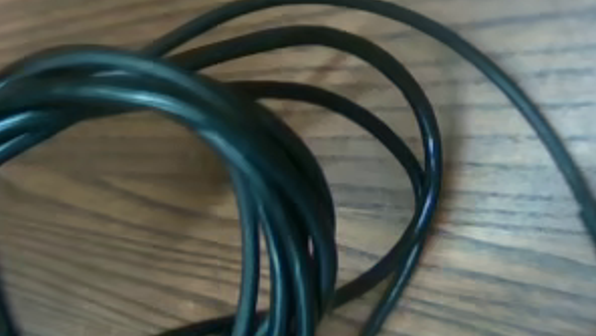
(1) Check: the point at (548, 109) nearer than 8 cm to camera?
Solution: no
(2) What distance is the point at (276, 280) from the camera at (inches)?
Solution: ~5.6 in
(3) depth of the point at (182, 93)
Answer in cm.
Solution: ~13.3 cm
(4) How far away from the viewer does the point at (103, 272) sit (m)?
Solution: ~0.262 m
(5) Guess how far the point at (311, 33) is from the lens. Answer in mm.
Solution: ~218 mm
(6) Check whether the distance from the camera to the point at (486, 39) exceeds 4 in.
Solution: yes
